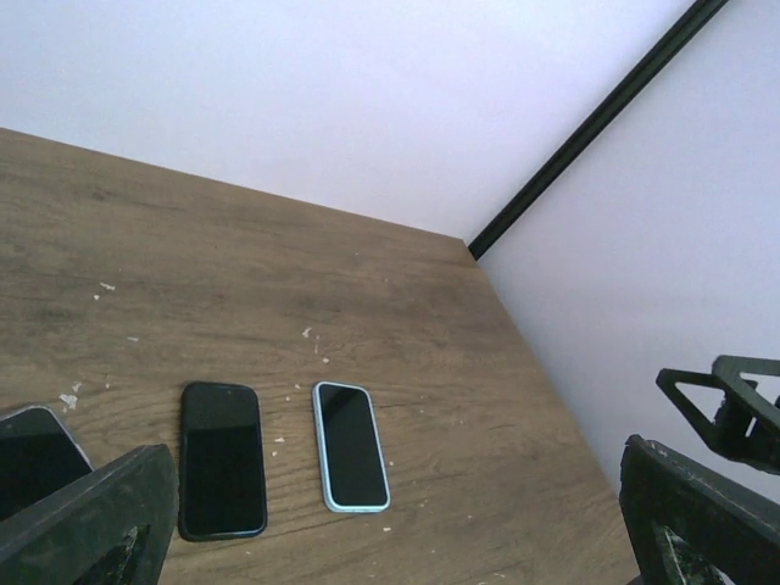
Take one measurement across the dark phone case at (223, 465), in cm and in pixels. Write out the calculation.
Real size ≈ 15.1 cm
Edges: (223, 383), (223, 539)
Size in pixels = 539 − 383 = 156 px
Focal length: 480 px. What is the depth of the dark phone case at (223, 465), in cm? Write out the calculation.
Distance from the camera = focal length × real size ÷ size in pixels = 480 × 15.1 ÷ 156 = 46.5 cm
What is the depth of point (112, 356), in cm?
45.9
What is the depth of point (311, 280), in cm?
70.4
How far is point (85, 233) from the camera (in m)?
0.53
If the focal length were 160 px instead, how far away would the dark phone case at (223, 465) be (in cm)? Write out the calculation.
Distance from the camera = focal length × real size ÷ size in pixels = 160 × 15.1 ÷ 156 = 15.5 cm
